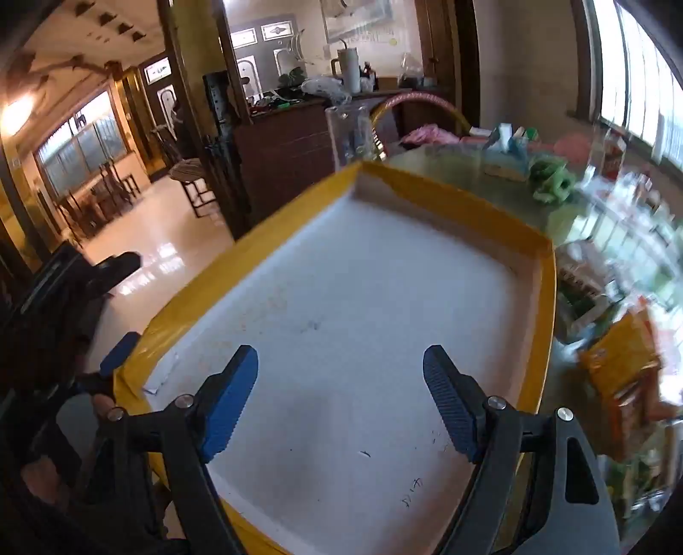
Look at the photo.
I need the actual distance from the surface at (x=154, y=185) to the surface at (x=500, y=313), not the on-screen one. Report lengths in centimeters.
approx 448.9 cm

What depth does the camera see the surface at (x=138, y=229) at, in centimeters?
217.7 cm from the camera.

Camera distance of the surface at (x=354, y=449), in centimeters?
Somewhere near 13.9 cm.

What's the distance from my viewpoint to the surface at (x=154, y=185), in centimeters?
I'd say 315.4 cm.

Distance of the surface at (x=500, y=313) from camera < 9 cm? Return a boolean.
false

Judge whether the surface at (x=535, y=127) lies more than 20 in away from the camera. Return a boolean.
true

